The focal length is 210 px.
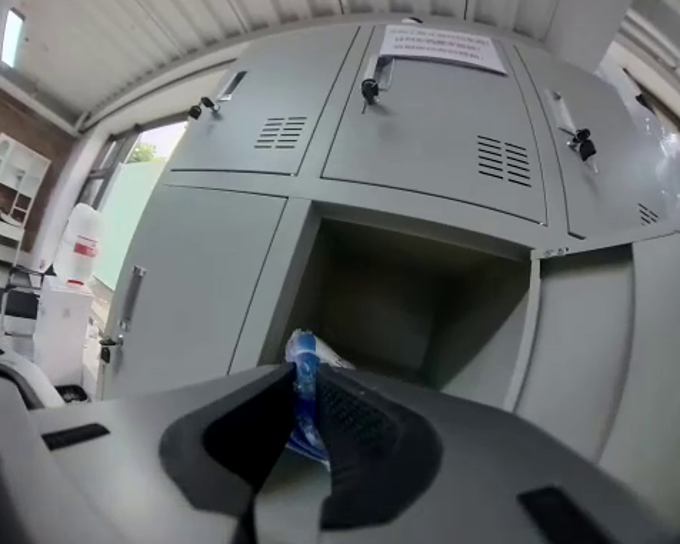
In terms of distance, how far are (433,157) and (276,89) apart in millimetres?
285

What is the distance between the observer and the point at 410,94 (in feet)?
0.80

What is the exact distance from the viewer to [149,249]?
259mm

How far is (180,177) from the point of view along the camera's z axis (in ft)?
0.90

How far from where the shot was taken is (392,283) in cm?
59.2

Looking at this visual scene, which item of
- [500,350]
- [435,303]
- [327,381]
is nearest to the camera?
[327,381]

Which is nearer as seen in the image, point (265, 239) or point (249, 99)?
point (265, 239)

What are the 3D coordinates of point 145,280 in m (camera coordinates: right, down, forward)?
(-0.290, 0.018, 0.249)

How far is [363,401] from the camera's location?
3.00 inches

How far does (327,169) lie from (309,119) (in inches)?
3.85

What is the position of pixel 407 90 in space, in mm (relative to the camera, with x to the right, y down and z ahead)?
(104, -252, 244)

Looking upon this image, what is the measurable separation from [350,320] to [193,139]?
21.98 inches

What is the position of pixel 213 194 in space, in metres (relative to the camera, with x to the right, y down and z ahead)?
(-0.173, -0.106, 0.255)

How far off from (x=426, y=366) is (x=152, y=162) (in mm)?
2455

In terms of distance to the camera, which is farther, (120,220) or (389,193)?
(120,220)

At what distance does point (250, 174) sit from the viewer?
252mm

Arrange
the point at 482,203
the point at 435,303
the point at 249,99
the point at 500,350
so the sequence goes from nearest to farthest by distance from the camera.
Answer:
the point at 482,203
the point at 500,350
the point at 249,99
the point at 435,303

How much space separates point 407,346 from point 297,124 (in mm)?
554

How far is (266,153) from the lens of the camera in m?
0.26

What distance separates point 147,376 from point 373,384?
32.6 centimetres

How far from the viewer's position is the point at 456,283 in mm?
473

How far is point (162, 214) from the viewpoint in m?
0.27

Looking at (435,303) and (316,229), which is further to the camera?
(435,303)
